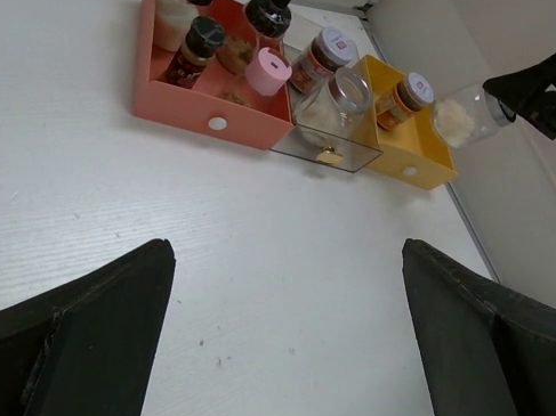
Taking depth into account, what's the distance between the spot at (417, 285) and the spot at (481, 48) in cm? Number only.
83.7
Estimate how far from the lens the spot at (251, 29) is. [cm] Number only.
57.2
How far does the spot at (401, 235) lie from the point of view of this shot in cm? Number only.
69.5
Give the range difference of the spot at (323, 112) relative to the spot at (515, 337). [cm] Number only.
54.1
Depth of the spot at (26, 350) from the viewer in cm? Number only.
7.3
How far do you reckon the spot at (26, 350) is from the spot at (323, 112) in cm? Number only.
57.0
